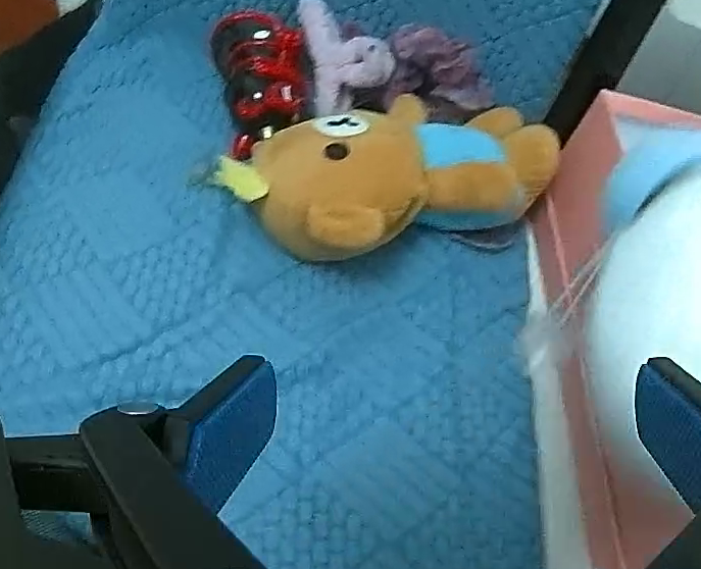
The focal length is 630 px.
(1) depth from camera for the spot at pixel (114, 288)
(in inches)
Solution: 15.3 in
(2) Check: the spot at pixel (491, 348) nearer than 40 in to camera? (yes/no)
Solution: Yes
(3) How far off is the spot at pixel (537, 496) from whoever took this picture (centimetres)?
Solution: 38.2 cm
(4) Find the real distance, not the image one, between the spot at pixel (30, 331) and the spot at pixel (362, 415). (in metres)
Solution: 0.213 m
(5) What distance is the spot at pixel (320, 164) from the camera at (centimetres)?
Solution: 38.7 cm
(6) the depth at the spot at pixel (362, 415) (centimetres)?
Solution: 38.7 cm
